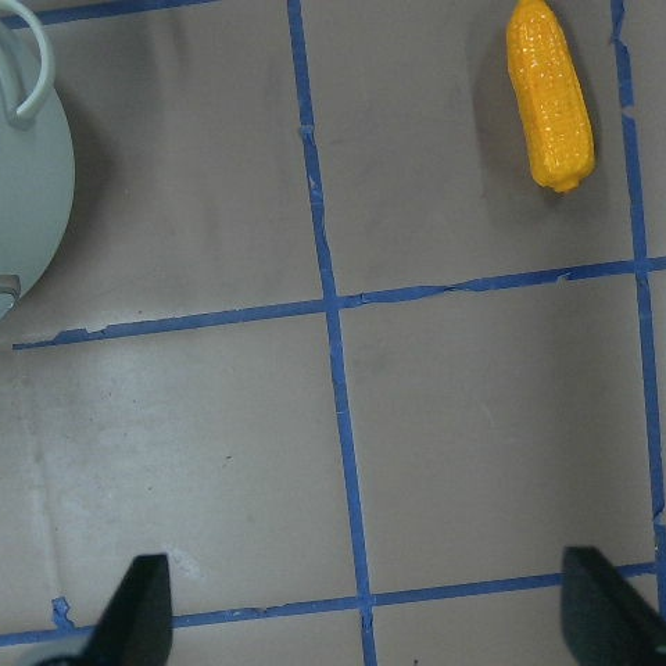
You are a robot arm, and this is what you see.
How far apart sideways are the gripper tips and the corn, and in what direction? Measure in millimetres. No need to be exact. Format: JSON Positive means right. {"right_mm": 152}
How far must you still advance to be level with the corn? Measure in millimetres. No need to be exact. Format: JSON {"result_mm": 294}
